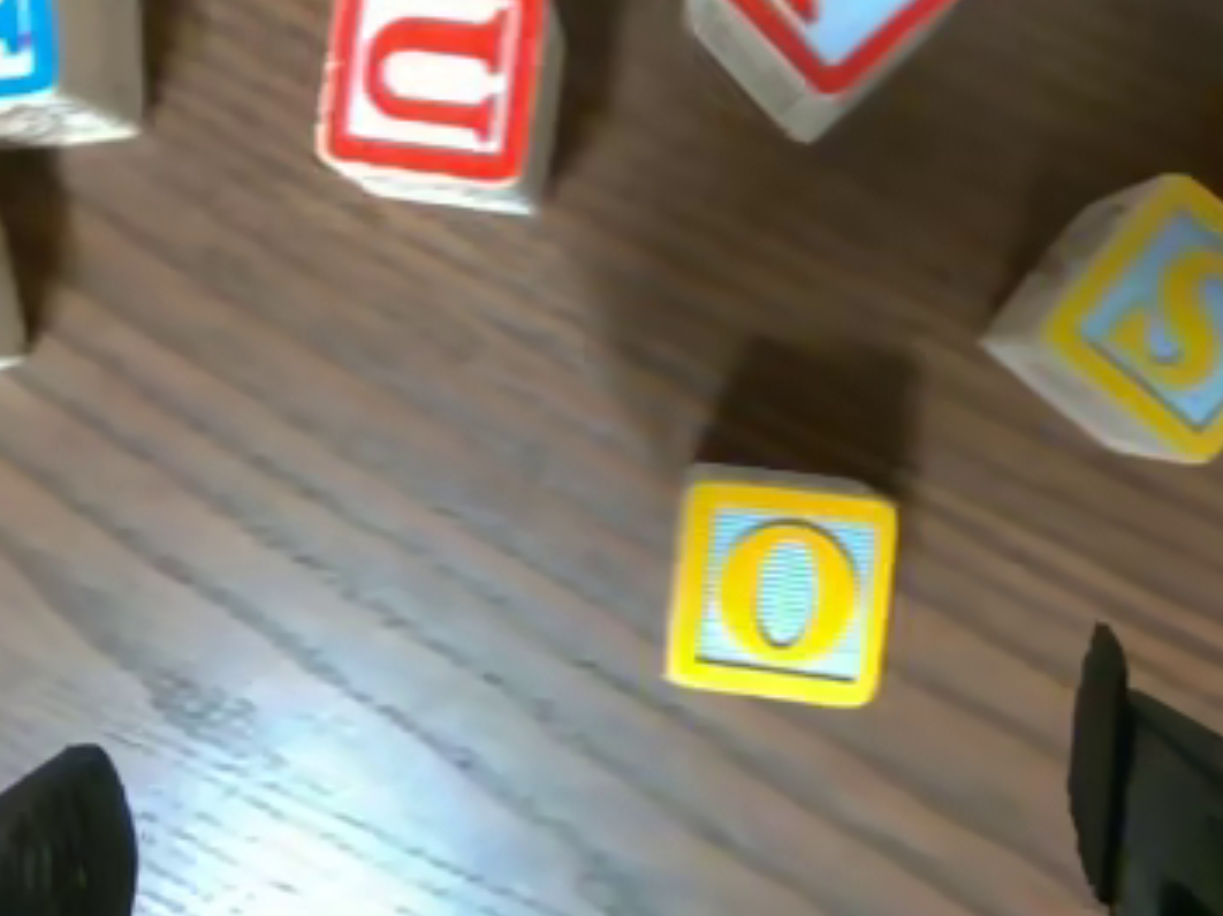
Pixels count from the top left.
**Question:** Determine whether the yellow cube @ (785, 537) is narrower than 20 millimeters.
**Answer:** No

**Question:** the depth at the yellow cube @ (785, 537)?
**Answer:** ~158 millimeters

